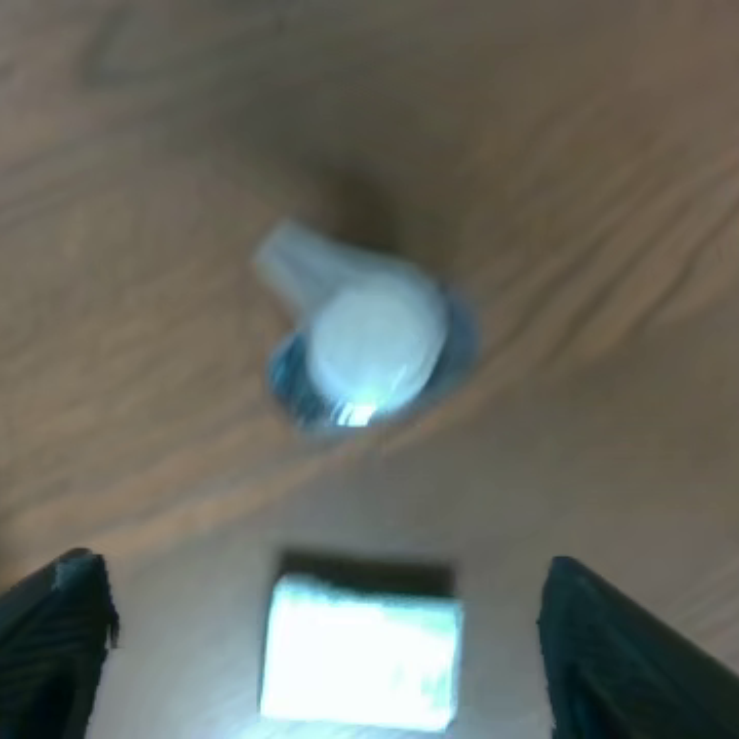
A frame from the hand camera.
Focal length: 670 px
Can you tell me the distance from the gripper's fingers to the soap bar? No need to be exact.
Answer:
Around 23 cm
